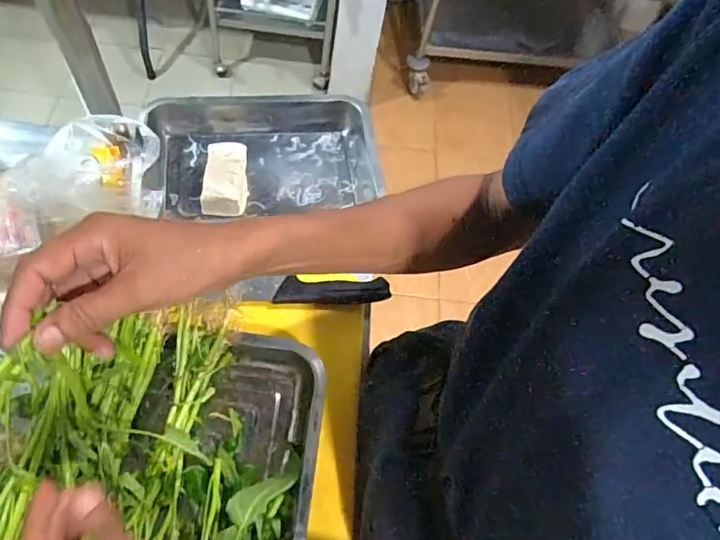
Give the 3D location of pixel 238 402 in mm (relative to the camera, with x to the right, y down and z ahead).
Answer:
(-127, 138, 513)

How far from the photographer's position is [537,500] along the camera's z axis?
0.28 m

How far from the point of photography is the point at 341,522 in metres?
0.48

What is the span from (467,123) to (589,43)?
1.746 ft

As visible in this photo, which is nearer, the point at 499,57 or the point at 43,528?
the point at 43,528

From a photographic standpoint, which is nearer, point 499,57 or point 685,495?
point 685,495

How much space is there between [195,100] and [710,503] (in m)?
0.65

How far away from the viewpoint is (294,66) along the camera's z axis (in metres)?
1.96

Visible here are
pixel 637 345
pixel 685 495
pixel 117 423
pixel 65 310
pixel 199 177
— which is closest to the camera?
pixel 685 495

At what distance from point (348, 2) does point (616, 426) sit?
5.288 feet

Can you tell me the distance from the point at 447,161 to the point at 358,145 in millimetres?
1153

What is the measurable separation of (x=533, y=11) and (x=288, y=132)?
142.9 centimetres

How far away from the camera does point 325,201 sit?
656mm

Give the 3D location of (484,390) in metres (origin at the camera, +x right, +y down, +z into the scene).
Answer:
(0.080, 0.078, 0.335)

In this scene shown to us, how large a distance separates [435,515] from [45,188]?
0.46 metres

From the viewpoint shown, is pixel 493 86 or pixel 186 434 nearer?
pixel 186 434

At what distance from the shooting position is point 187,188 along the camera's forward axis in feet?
2.09

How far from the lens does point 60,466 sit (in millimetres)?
408

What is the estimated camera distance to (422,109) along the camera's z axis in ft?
6.07

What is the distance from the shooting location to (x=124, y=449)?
44.4cm

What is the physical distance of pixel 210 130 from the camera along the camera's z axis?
669 mm

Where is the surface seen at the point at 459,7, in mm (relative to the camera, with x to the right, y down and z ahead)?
(308, -829, 1619)

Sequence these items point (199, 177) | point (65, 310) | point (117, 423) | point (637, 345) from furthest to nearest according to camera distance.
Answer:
point (199, 177), point (117, 423), point (65, 310), point (637, 345)
